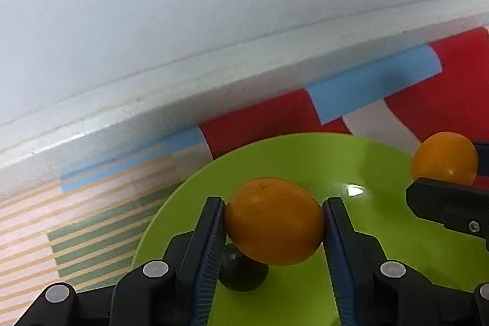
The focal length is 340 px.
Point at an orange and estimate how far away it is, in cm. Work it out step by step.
Location: (276, 224)
Edge pixels: (233, 194), (316, 249)
Size in the image = √((316 − 233)² + (249 − 194)²) = 100 px
Actual size ≈ 3.2 cm
Distance = focal length × actual size ÷ size in the image = 340 × 3.2 ÷ 100 = 10.9 cm
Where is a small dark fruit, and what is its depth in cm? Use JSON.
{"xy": [239, 272], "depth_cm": 15.5}
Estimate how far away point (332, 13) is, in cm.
24.9
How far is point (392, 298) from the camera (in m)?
0.066
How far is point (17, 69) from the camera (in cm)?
14.7
